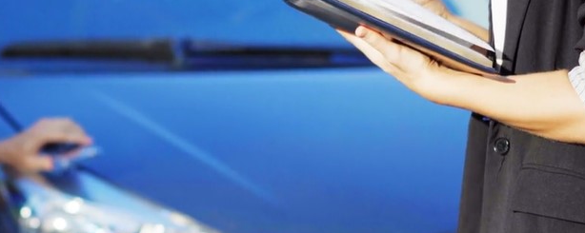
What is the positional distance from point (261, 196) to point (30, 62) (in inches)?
33.7

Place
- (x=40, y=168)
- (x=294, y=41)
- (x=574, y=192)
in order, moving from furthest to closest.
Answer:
(x=294, y=41), (x=40, y=168), (x=574, y=192)

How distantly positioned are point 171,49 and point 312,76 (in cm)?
35

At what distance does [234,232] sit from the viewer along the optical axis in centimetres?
287

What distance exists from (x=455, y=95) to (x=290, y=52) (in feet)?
6.16

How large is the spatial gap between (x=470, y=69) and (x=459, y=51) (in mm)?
33

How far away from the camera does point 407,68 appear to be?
2025 mm

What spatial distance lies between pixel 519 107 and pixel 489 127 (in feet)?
0.59

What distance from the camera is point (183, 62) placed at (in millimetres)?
3701

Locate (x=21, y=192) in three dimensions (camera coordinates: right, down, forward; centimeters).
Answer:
(-54, 15, 304)

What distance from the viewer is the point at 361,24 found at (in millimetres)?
1984

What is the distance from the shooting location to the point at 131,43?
3.73 metres

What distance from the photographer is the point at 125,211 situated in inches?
115

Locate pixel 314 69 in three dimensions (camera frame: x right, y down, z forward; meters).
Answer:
(0.05, -0.11, 3.74)

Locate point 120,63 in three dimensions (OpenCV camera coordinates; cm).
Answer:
(-41, -13, 365)

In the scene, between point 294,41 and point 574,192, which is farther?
point 294,41

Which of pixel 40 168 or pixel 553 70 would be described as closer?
pixel 553 70

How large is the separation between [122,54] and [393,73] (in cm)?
171

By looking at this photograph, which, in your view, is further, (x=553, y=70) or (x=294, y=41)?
(x=294, y=41)

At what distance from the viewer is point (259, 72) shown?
3.69 meters

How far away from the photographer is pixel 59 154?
308cm

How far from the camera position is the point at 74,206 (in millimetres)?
2974

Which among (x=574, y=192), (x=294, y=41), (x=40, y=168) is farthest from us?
(x=294, y=41)
